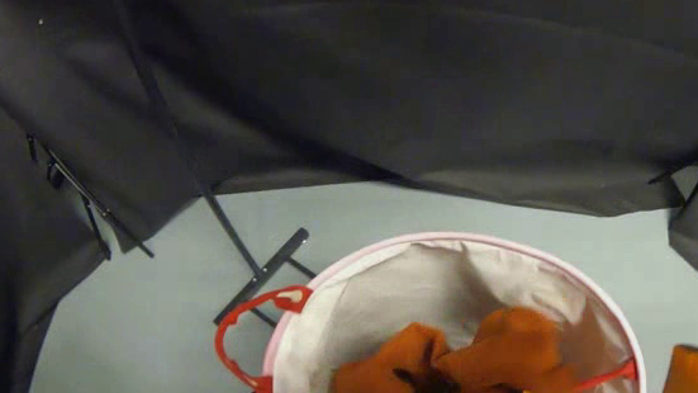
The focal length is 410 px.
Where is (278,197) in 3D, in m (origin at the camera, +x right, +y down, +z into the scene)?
(-0.183, 0.001, 1.028)

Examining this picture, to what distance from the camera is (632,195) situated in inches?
35.85

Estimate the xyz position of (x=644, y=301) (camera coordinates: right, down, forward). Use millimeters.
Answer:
(714, 291, 768)

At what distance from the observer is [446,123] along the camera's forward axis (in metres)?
0.757

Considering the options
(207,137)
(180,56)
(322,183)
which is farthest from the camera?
(322,183)

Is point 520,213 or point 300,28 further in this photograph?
point 520,213

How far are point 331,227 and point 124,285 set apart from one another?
598 mm

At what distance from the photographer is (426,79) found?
0.666 m

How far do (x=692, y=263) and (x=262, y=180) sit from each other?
118.5 centimetres

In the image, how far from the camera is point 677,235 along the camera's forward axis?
0.855 metres

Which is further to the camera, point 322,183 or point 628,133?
point 322,183

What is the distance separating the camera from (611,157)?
79.2cm

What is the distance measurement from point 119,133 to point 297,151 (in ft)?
1.415

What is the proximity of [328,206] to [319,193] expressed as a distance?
4.8cm

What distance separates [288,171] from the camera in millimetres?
947

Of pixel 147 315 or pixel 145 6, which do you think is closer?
pixel 145 6

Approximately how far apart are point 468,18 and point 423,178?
45.1 centimetres

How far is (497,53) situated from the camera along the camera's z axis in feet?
1.964

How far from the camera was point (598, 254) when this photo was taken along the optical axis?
0.869m

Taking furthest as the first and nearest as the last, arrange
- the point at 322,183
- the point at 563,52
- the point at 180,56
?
1. the point at 322,183
2. the point at 180,56
3. the point at 563,52

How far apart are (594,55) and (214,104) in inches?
28.45

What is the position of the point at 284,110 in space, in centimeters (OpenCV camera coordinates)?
(-13.0, -18.9, 77.1)

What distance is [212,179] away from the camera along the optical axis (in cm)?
100.2
